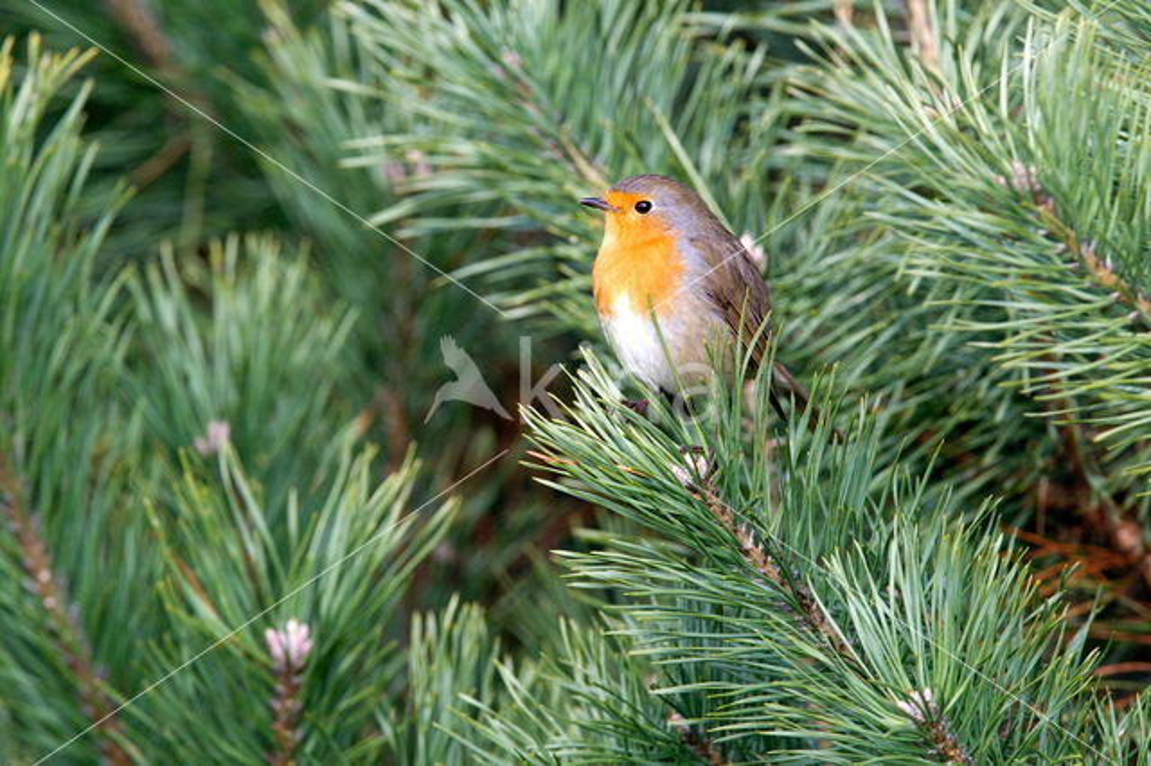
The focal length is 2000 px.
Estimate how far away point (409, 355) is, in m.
0.961
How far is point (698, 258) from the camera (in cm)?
94.1
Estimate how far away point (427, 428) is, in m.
0.965
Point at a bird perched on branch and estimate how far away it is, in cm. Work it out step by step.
Position in the image: (678, 288)
Edge pixels: (612, 187), (781, 416)
Size in the image = √((781 - 612)² + (416 - 187)²) = 285 px
Actual size ≈ 12.6 cm
Depth = focal length × actual size / size in the image = 2000 × 12.6 / 285 = 88.4 cm
